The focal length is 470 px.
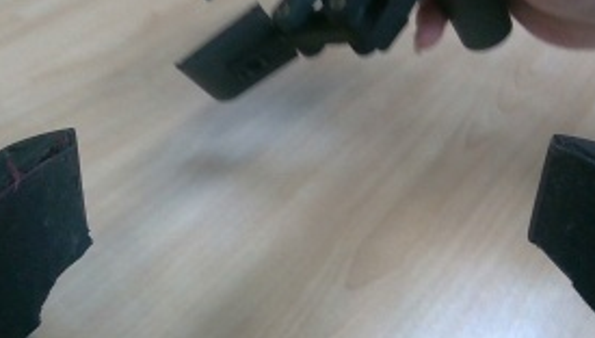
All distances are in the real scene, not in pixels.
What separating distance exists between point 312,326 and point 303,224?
5.4cm

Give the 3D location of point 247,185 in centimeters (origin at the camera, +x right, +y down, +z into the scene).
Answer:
(-2.9, 0.9, 26.9)

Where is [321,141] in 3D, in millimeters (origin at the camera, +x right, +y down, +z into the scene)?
(14, -17, 293)

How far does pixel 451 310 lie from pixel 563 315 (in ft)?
0.202

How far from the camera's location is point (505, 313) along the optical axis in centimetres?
25.6

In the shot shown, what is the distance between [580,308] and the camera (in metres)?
0.265

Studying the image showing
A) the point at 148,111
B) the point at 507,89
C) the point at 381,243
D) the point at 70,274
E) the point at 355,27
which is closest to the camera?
the point at 355,27

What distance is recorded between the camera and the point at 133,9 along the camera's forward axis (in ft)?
1.078

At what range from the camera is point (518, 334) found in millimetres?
251

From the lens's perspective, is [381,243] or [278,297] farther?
[381,243]

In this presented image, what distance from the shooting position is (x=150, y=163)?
0.873 ft

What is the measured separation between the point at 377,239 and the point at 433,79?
13.6 centimetres

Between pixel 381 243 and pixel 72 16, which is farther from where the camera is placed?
pixel 72 16

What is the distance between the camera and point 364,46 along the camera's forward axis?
5.77 inches

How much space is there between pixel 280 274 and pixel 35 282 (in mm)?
179

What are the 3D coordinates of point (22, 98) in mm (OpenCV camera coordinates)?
(-169, -43, 275)

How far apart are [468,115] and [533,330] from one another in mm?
137

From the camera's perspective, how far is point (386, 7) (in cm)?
14.8

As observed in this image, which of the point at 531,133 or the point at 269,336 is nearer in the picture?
the point at 269,336

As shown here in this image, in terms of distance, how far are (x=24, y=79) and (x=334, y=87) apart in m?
0.201

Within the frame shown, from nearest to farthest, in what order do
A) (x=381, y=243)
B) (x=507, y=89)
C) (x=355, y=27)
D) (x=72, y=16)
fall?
1. (x=355, y=27)
2. (x=381, y=243)
3. (x=72, y=16)
4. (x=507, y=89)

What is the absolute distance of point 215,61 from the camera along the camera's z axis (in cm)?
16.3

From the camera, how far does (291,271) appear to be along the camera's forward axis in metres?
0.248
